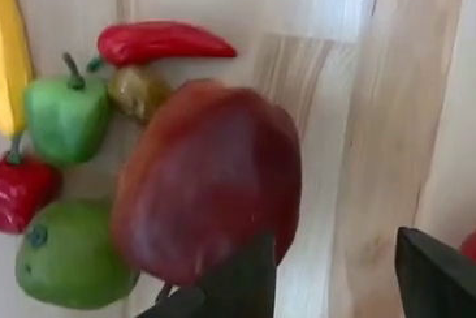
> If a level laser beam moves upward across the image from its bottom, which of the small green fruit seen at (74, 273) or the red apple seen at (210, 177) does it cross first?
the small green fruit
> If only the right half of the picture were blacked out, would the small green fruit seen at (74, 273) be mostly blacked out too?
no
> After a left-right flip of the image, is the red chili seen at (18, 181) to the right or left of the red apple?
right
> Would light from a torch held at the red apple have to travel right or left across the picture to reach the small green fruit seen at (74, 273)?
left
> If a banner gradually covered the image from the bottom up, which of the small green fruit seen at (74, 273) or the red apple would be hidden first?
the small green fruit
